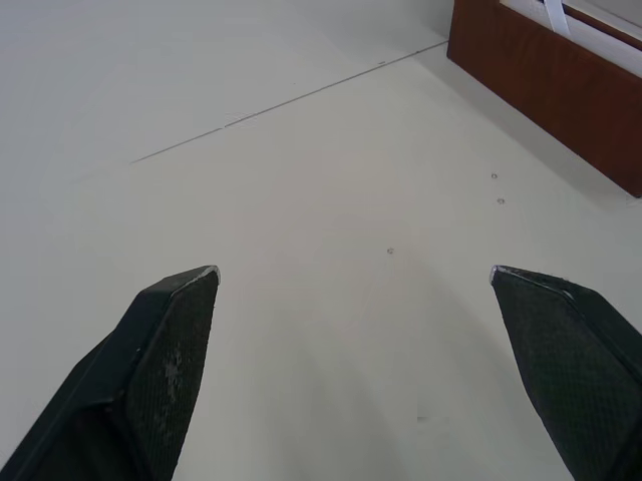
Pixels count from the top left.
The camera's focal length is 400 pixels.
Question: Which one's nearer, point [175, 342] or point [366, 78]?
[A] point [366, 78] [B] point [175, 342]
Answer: B

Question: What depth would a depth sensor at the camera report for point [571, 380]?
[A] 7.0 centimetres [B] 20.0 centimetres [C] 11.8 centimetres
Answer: A

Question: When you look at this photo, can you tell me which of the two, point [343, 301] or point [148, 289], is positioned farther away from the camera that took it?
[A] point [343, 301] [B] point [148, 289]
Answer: A

